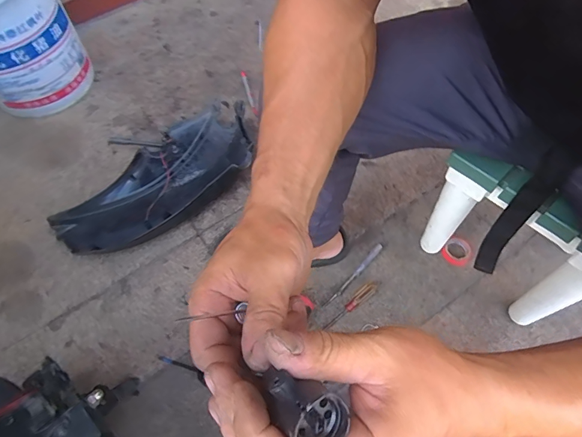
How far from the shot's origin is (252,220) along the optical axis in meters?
0.257

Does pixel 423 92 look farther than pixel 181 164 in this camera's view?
No

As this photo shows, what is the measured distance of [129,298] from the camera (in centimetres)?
76.1

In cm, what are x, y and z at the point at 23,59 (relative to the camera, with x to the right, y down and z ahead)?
(-55.7, -33.0, 83.2)

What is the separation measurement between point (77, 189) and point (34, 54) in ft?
0.954

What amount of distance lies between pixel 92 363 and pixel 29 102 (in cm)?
61.0

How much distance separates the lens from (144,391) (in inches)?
26.83

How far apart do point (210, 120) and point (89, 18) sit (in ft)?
1.720

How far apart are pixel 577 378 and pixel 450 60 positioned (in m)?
0.308

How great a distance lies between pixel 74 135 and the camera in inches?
36.60

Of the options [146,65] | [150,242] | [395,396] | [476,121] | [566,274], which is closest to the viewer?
[395,396]

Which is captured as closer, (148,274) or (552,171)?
(552,171)

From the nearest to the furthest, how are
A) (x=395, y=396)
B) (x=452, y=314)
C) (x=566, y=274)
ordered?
1. (x=395, y=396)
2. (x=566, y=274)
3. (x=452, y=314)

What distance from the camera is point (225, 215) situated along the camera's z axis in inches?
32.60

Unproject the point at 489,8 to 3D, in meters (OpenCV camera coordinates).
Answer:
(0.137, -0.145, 0.276)

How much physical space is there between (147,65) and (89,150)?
11.35 inches

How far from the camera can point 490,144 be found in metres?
0.464

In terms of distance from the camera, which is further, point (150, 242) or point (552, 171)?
point (150, 242)

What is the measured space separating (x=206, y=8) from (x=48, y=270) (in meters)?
0.809

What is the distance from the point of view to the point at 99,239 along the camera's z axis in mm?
799

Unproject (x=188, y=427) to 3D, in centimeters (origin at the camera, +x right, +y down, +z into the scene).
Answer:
(-16.7, 33.8, 64.8)

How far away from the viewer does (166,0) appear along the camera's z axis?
3.849 feet

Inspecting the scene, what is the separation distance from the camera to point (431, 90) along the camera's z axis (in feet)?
1.328
